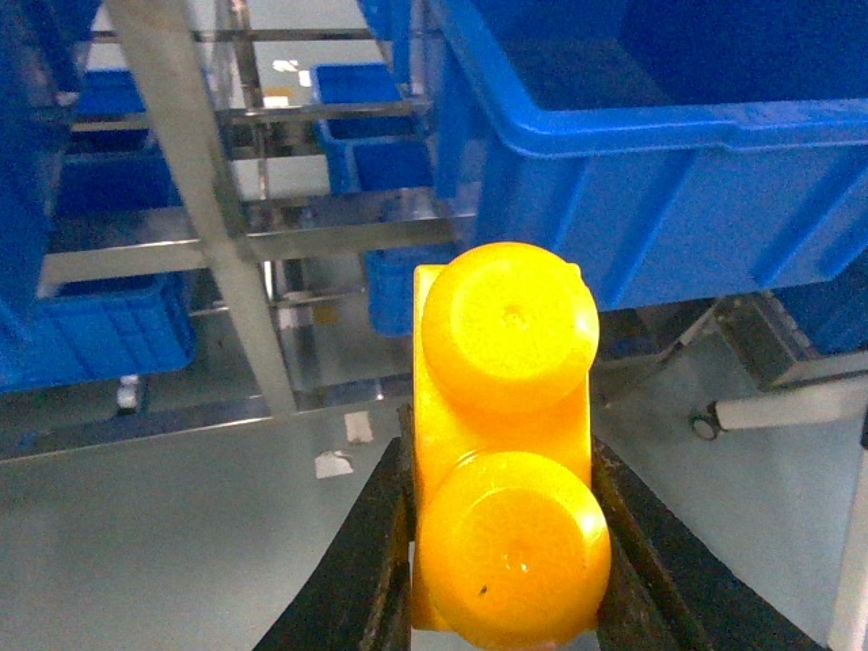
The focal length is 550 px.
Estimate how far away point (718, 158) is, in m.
0.30
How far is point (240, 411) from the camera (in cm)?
80.0
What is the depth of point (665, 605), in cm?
6.7
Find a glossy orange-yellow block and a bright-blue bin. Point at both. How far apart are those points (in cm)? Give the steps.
Glossy orange-yellow block: at (513, 555), depth ~ 7.2 cm
Bright-blue bin: at (670, 143), depth ~ 27.8 cm
Difference across the image ~ 16.6 cm
Depth difference = 27.8 - 7.2 = 20.6 cm
Distance = sqrt(difference across the image**2 + depth difference**2) = sqrt(16.6**2 + 20.6**2) = 26.5 cm
